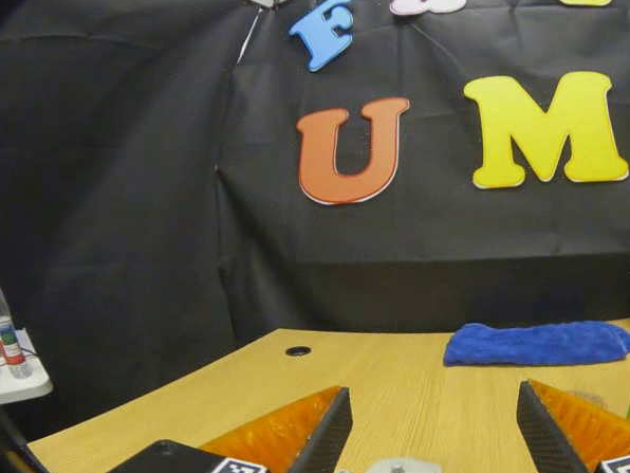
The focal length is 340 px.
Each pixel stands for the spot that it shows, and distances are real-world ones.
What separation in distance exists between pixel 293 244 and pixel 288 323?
0.772 feet

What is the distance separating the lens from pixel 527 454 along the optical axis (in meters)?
0.215

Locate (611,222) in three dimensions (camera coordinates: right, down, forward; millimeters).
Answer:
(560, -41, 465)

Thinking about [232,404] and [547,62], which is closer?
[232,404]

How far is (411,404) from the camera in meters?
0.381

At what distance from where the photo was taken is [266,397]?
45.5 centimetres

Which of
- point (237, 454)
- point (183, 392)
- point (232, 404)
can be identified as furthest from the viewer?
point (183, 392)

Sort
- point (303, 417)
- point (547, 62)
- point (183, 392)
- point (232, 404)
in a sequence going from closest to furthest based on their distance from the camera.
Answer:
point (303, 417) < point (232, 404) < point (183, 392) < point (547, 62)

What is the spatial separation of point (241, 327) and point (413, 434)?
2.327ft

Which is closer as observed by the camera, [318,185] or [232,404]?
[232,404]

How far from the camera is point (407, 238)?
2.301 feet

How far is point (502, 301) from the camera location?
59.0cm

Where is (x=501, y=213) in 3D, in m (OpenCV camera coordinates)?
(0.368, -0.058, 0.598)

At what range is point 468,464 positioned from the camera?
0.231m

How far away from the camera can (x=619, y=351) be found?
0.326 metres

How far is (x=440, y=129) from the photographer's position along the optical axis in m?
0.684

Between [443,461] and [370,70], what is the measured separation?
939 mm

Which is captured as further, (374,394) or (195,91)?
(195,91)

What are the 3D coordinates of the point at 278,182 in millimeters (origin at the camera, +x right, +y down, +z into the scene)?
(-103, -161, 895)

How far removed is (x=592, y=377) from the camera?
1.025 feet

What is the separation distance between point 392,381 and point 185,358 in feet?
2.021

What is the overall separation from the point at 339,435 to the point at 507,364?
457 millimetres

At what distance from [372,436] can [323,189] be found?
63.6 cm
